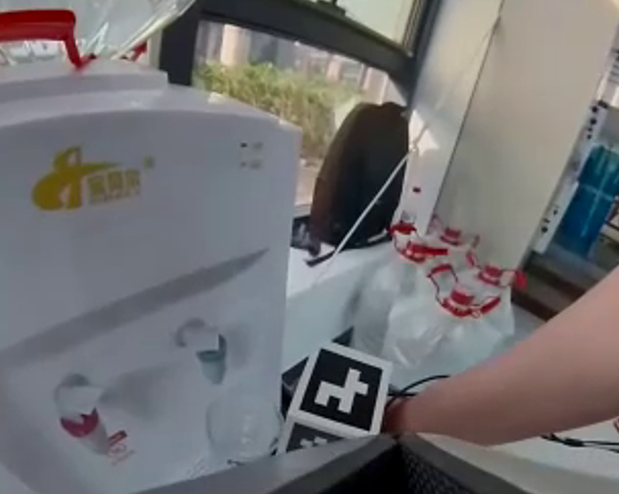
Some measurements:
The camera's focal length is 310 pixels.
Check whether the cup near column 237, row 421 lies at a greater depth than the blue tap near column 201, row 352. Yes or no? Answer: yes
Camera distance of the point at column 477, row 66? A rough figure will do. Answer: 97 centimetres or so.
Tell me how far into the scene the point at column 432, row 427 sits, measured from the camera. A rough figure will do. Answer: 19 centimetres, roughly.
